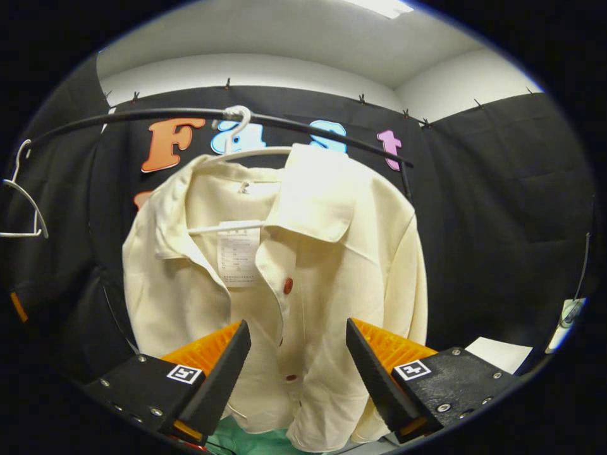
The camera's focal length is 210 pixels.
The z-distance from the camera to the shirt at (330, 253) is 19 cm.
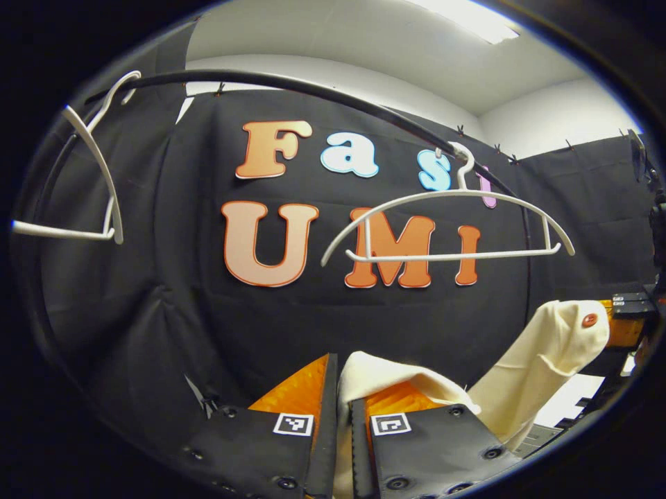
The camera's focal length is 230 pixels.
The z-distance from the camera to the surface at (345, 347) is 69 cm.
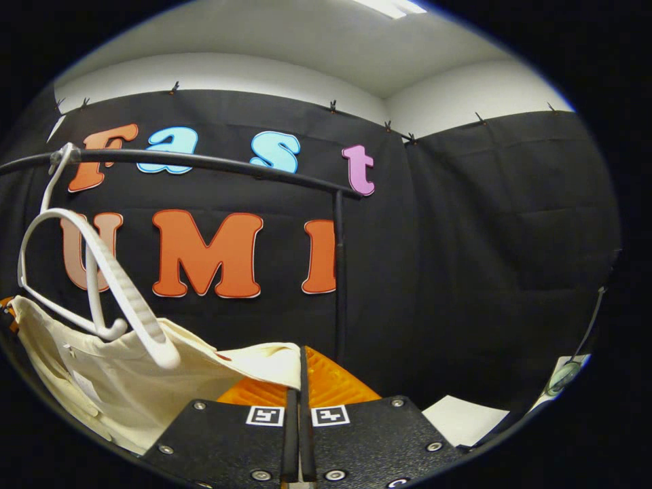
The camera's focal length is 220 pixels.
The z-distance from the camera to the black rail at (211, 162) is 23 cm.
